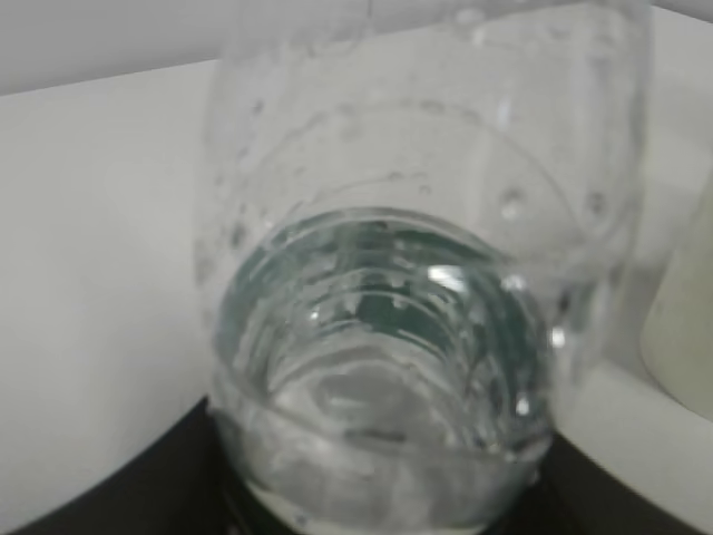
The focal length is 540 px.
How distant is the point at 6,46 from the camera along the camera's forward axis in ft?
1.150

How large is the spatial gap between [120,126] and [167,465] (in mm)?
257

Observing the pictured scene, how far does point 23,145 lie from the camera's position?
26.2cm

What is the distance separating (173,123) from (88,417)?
19.4cm

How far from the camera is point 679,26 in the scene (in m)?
0.528

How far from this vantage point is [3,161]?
0.821ft

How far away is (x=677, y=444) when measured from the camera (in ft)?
0.637

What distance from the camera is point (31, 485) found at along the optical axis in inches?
5.57

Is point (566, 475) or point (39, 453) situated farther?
point (39, 453)

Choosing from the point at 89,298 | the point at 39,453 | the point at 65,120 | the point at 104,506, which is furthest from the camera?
the point at 65,120

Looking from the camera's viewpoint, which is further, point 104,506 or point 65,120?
point 65,120

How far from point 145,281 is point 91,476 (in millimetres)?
78

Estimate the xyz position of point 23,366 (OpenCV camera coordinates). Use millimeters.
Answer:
(-103, 35, 169)

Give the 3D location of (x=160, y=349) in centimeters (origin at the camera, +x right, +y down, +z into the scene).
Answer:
(-6.6, 3.2, 18.3)

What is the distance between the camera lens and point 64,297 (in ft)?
0.635

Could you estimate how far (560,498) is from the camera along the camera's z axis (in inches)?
2.89

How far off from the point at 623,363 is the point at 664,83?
297 millimetres

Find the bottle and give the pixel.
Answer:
(390, 302)
